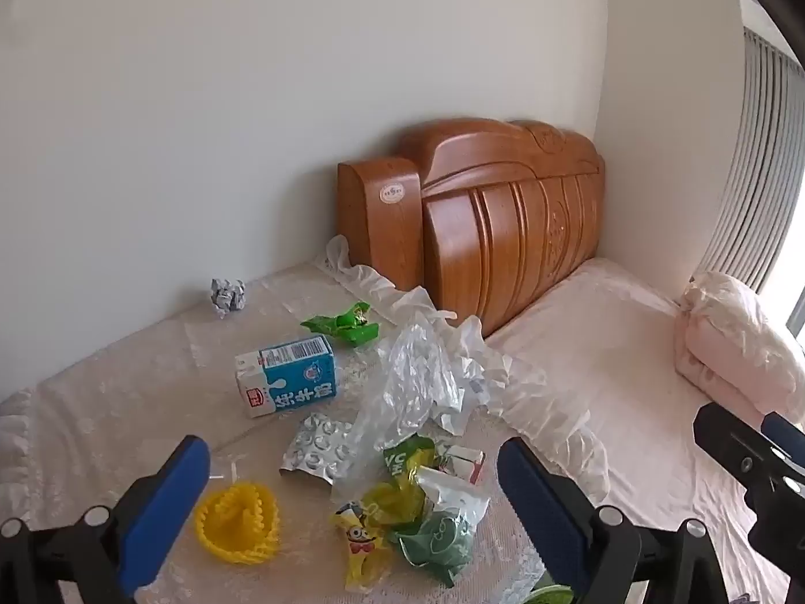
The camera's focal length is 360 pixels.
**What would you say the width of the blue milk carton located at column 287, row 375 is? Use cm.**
7.2 cm or so.

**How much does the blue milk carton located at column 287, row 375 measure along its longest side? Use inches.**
close to 4.2 in

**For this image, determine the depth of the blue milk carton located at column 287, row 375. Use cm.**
Estimated at 37.4 cm.

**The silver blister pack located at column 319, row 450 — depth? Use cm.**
Approximately 33.4 cm.

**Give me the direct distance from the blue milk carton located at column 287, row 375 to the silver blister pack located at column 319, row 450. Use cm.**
I'd say 8.9 cm.

